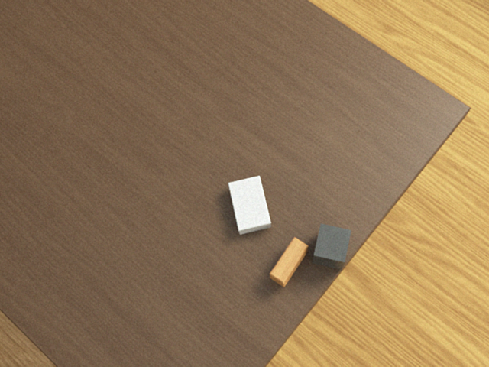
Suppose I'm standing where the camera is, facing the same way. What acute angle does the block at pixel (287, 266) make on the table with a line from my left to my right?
55°.
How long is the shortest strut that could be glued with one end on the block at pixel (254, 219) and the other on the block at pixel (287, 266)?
0.040m.
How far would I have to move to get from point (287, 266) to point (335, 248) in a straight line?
0.069m.
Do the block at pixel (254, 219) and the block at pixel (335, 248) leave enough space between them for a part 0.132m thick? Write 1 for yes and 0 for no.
0
